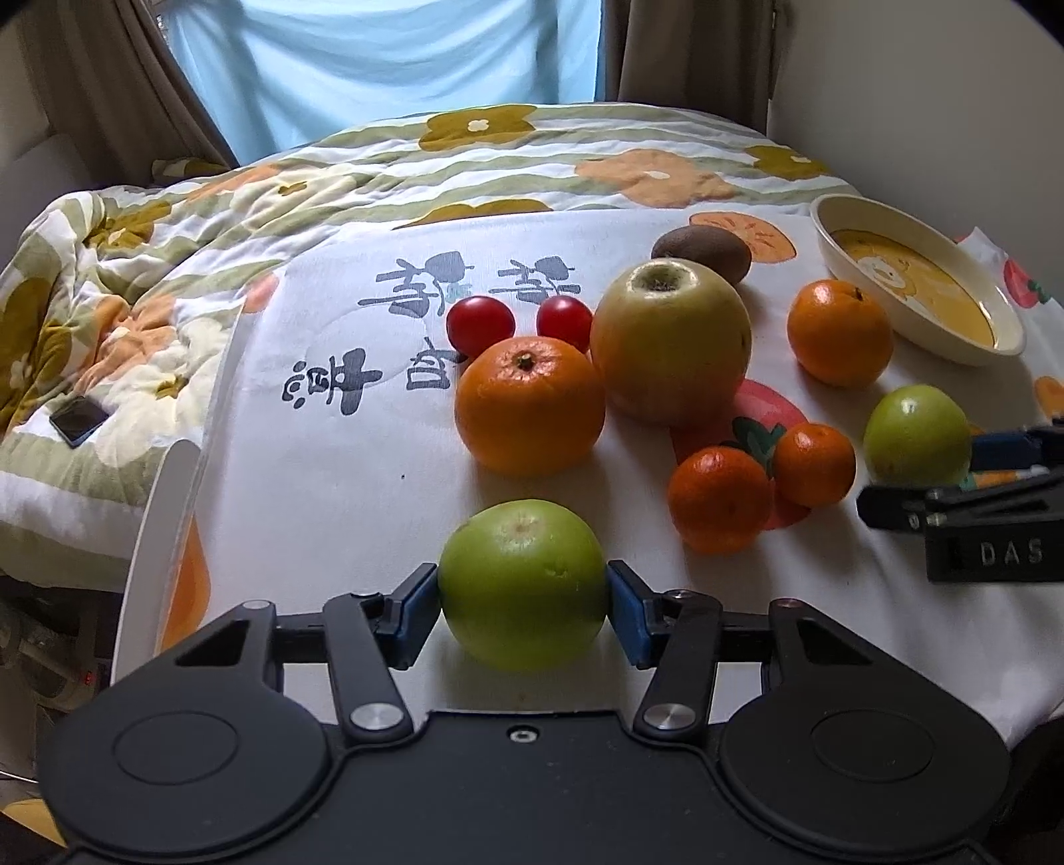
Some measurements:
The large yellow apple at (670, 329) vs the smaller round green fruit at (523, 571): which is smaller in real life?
smaller round green fruit
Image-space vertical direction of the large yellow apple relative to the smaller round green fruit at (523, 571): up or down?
up
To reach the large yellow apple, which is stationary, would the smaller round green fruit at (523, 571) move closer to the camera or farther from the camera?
farther
